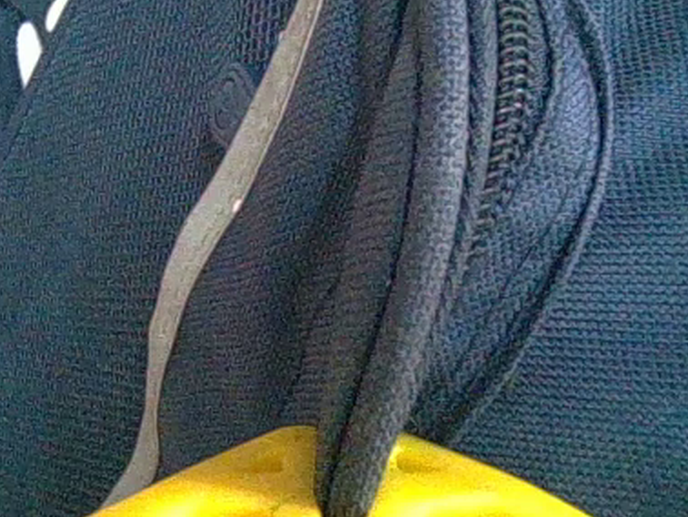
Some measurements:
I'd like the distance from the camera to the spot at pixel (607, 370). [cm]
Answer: 10.8 cm
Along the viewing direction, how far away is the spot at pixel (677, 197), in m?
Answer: 0.112 m
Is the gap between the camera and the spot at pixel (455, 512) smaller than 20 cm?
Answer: yes
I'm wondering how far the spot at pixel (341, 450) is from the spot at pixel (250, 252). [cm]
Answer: 5.0 cm
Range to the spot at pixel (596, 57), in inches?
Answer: 4.3 in
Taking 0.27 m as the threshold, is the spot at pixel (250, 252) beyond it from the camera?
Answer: no
